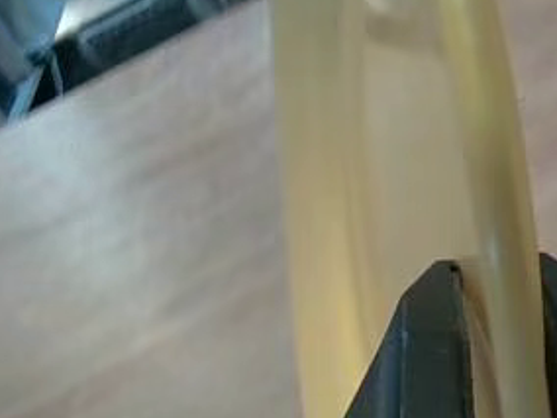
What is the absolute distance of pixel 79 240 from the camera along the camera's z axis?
44.2 cm

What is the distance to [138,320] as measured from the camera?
34.6cm

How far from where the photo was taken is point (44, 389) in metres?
0.34

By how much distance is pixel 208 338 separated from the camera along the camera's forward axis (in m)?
0.31

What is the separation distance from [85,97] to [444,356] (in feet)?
2.03

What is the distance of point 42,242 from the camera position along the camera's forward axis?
18.29 inches

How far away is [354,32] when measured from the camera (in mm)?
158

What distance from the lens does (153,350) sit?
32.3cm

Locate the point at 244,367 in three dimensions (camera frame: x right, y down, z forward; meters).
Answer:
(-0.011, 0.055, 0.286)

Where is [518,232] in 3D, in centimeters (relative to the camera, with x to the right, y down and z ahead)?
(2.4, 0.2, 7.6)

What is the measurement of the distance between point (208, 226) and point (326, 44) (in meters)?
0.22

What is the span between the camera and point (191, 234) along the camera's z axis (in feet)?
1.26

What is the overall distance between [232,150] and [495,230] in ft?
1.21

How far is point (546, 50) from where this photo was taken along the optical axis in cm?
35.3

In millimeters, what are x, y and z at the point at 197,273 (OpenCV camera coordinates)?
(-34, 27, 353)

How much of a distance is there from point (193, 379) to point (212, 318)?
0.100 feet
